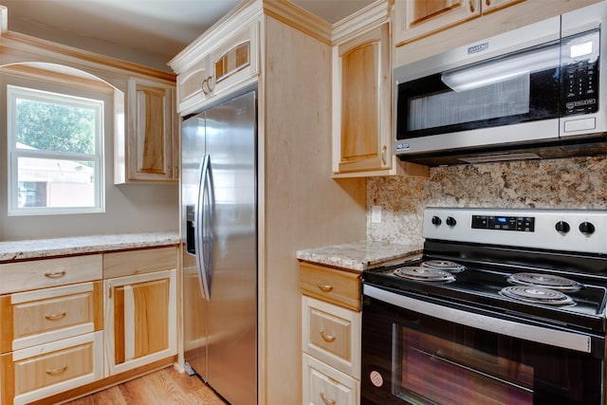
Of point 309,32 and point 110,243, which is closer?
point 309,32

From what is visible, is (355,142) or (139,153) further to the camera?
(139,153)

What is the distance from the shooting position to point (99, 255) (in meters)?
2.07

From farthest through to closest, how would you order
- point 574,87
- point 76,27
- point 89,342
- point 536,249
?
point 76,27
point 89,342
point 536,249
point 574,87

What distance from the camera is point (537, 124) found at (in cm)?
117

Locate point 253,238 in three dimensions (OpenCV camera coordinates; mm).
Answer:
(-250, 181, 1667)

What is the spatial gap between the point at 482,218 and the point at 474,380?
0.76 metres

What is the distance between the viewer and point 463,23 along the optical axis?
4.46 feet

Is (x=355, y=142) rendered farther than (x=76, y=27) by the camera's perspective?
No

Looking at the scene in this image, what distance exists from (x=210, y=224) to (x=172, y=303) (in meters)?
0.83

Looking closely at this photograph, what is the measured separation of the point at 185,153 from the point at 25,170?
1279 mm

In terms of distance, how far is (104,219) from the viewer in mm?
2709

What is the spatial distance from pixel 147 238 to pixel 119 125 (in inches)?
37.7

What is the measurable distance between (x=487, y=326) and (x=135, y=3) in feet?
8.52

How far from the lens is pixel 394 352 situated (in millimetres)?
1333

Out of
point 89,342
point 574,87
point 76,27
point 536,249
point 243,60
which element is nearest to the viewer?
point 574,87

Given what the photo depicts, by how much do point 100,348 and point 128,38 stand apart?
228cm

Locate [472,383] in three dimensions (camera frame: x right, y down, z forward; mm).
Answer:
(568, 607, 1114)

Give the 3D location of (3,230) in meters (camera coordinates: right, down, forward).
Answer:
(-2.08, 0.20, 2.31)

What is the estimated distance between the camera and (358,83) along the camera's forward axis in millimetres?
1778

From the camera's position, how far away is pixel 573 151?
132 centimetres

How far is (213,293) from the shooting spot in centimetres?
197

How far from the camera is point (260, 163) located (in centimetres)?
163
